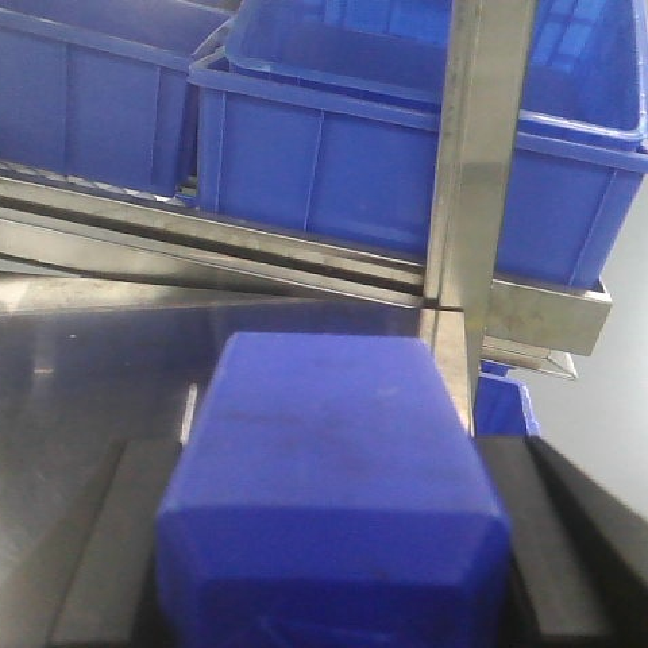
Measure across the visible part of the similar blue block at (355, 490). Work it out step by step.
True span ≈ 3.9 cm
Edges: (168, 490), (493, 490)
Apparent span = 493 - 168 = 325 px
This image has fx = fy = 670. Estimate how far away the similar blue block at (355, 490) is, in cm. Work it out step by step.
Depth = focal length × true span / apparent span = 670 × 3.9 / 325 = 8.0 cm
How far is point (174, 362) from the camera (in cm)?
56.6
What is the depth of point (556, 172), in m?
0.653
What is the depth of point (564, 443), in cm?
158.9
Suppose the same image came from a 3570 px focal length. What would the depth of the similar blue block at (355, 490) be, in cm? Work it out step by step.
Depth = focal length × true span / apparent span = 3570 × 3.9 / 325 = 42.8 cm
